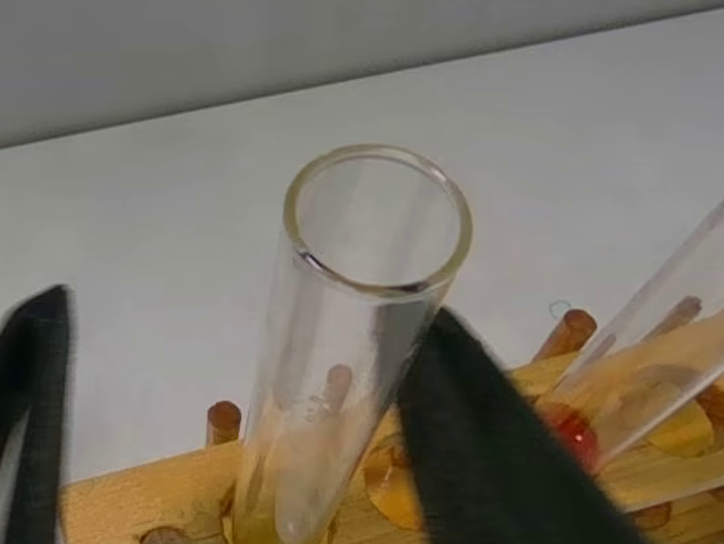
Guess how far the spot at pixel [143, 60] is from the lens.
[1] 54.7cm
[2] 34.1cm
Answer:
2
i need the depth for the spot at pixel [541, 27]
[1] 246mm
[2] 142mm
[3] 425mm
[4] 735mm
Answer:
3
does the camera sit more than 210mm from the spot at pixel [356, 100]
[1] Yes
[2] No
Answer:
1
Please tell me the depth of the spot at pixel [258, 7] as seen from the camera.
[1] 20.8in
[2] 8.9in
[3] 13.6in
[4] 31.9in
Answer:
3
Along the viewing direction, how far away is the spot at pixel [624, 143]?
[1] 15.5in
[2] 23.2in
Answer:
1
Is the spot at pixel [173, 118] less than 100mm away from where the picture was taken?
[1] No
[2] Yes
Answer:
1
